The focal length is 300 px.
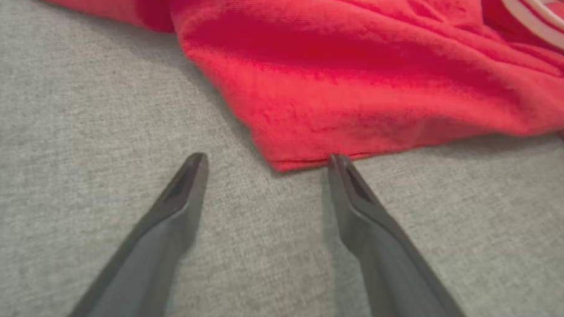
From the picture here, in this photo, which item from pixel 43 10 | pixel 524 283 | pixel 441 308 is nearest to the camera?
pixel 441 308

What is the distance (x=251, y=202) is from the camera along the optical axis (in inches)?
3.80

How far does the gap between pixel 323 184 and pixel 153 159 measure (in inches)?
2.30

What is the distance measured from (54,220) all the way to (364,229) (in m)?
0.086

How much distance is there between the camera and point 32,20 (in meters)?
0.123

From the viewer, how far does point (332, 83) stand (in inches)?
4.55

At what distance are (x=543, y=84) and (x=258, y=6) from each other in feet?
0.386

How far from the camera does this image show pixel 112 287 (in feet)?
0.195

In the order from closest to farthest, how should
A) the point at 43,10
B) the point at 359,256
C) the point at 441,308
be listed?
the point at 441,308
the point at 359,256
the point at 43,10

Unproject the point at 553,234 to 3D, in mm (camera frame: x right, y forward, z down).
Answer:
(102, 117, 29)

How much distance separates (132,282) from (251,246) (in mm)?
35

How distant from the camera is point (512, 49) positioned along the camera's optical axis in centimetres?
13.4

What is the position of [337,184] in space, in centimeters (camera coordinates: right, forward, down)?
(1.7, 9.5, 0.8)

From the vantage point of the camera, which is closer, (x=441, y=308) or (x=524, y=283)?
(x=441, y=308)

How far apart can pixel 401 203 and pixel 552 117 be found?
0.245ft

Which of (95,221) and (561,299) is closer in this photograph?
(95,221)

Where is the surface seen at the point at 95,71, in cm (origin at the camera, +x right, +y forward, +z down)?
(-7.5, 11.3, -3.5)

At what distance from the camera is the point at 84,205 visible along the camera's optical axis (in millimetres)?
84

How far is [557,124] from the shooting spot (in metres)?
0.127

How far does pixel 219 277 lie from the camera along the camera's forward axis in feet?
0.272

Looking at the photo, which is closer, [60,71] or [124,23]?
[60,71]

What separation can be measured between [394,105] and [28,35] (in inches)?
6.08

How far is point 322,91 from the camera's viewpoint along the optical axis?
11.3cm
